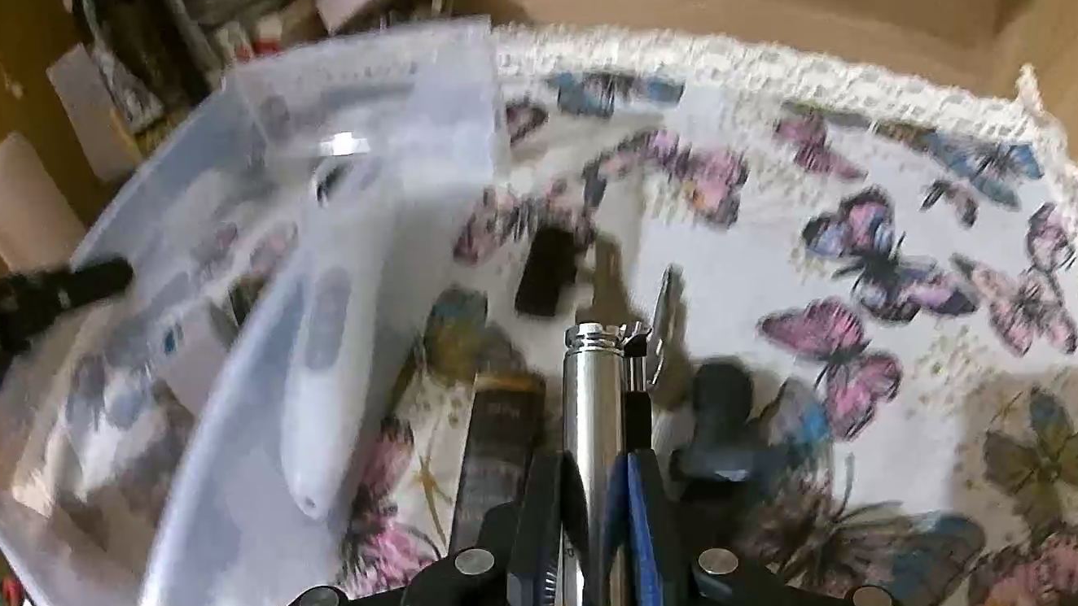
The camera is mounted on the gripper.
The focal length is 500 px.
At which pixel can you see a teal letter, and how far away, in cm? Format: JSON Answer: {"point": null, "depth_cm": null}
How far does the butterfly cloth at [969, 375] lie from the point of view of this shot? (Unit: cm) Format: JSON Answer: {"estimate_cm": 15.1}
Find a shiny silver metal cylinder and give the pixel. Format: JSON Answer: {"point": [594, 424]}
Can the camera see the black-and-gold tube right now? Format: JSON Answer: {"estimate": true}
Locate the small black block and estimate the distance from the camera (cm). Format: JSON Answer: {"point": [549, 273], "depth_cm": 19.3}
